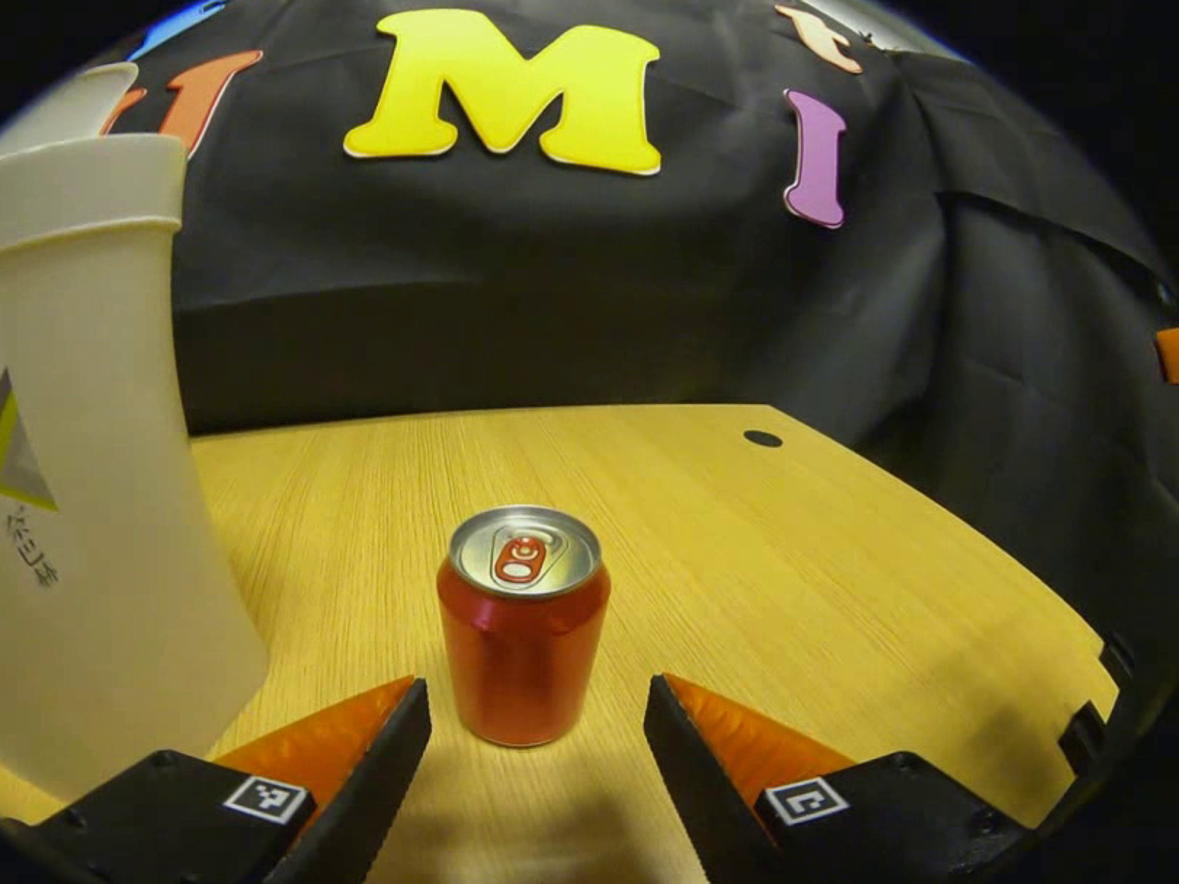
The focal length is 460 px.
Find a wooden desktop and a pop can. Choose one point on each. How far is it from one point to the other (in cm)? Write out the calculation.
Wooden desktop: at (785, 548), depth ~ 33.1 cm
Pop can: at (524, 628), depth ~ 13.8 cm
Difference across the image ~ 19.4 cm
Depth difference = 33.1 - 13.8 = 19.3 cm
Straight-line distance = sqrt(difference across the image**2 + depth difference**2) = sqrt(19.4**2 + 19.3**2) = 27.4 cm
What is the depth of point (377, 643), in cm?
23.6
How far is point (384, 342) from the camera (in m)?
0.45
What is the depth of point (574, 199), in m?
0.41
